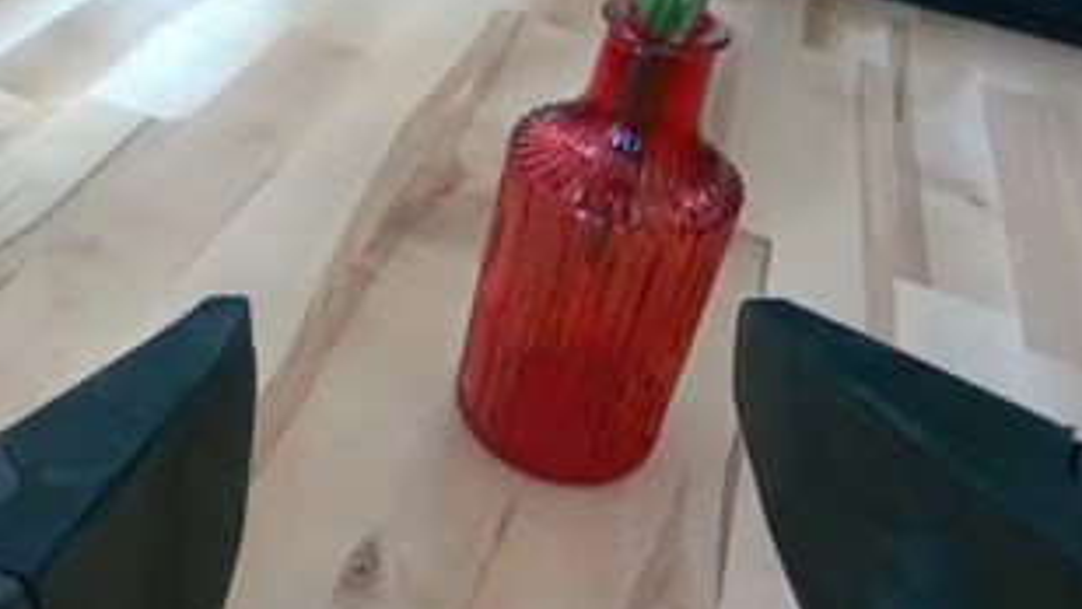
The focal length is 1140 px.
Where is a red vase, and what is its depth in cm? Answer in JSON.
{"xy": [618, 190], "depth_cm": 26.2}
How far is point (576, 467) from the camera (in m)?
0.301
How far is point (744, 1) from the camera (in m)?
0.604
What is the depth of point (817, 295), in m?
0.394
